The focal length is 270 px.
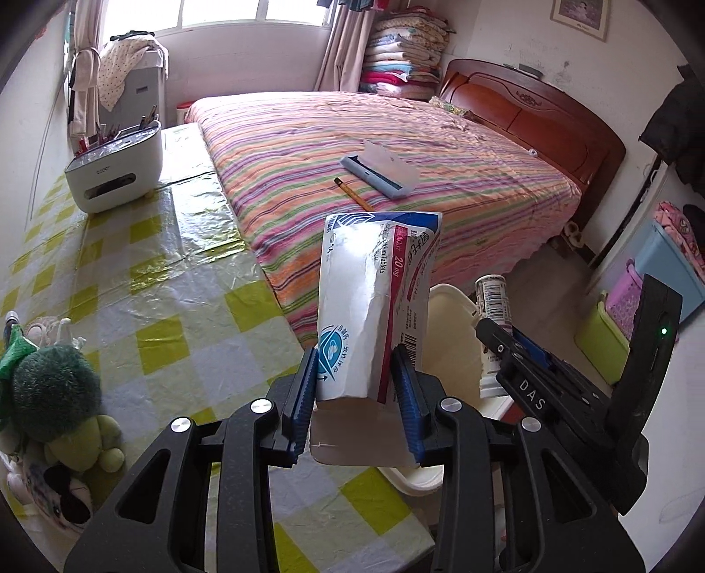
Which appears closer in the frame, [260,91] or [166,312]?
[166,312]

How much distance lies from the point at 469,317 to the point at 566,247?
1.768 metres

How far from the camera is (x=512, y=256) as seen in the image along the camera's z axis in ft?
2.956

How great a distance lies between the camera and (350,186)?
459 mm

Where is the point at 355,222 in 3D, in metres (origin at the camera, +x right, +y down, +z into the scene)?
(0.001, -0.038, 0.152)

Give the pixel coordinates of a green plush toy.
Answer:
[57, 397]

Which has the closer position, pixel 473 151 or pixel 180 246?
pixel 180 246

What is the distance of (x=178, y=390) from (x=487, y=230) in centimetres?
68.5

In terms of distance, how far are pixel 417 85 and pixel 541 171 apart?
5.057 ft

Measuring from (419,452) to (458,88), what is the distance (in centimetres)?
266.1

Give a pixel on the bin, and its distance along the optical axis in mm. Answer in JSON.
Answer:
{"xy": [445, 326], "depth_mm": 356}

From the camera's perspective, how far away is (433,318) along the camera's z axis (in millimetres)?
352

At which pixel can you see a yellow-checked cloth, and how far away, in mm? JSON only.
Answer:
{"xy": [168, 309], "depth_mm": 247}

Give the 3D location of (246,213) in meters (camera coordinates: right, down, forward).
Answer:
(-0.176, -0.124, 0.410)

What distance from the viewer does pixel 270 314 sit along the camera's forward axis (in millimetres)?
271

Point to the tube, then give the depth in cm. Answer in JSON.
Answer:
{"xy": [494, 309], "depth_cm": 20.2}

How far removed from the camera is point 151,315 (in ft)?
0.778

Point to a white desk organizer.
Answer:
(115,176)

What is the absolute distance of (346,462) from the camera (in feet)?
0.363

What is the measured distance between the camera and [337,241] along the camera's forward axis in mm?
148

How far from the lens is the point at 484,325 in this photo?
0.198 metres
